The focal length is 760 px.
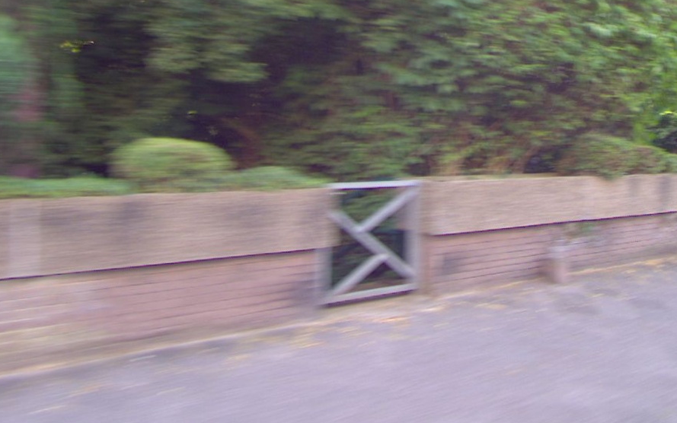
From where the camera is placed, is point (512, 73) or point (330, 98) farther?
point (330, 98)

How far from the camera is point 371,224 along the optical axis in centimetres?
679

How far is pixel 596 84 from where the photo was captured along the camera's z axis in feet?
22.0

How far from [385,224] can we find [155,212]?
2.61 meters

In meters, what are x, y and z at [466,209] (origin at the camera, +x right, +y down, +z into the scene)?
(1.05, -0.02, 6.11)

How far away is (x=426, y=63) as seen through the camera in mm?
6053

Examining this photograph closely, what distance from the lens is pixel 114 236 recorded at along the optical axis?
14.5 ft

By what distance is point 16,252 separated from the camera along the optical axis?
413 centimetres

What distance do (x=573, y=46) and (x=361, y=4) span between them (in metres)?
1.84

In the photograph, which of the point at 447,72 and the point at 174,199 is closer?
the point at 174,199

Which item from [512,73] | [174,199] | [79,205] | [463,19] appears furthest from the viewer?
[512,73]

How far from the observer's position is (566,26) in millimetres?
6138

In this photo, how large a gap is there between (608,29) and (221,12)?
128 inches

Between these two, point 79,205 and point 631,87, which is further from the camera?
point 631,87

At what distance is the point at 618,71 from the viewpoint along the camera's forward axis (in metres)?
6.72

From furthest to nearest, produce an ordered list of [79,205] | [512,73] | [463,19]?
[512,73] > [463,19] > [79,205]

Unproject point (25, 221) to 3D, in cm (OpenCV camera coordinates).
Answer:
(-165, 4, 418)

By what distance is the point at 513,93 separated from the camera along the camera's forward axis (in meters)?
6.85

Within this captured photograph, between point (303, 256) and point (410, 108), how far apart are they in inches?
72.2

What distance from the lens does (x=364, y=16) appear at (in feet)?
20.9

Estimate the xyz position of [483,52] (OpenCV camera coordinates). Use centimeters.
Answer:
(116, -122, 589)

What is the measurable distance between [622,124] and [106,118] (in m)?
5.36

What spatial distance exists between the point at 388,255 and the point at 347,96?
1497mm
